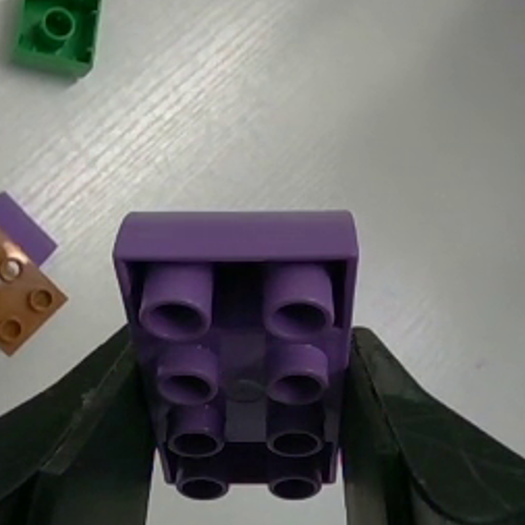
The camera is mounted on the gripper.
**Question:** Tell me how wide the lilac brick @ [237, 295] is. Give it in centimetres.
**Answer:** 3.1 cm

**Question:** Which of these is closer to the viewer: the lilac brick @ [237, 295] or the green brick @ [57, 19]?
**Answer:** the lilac brick

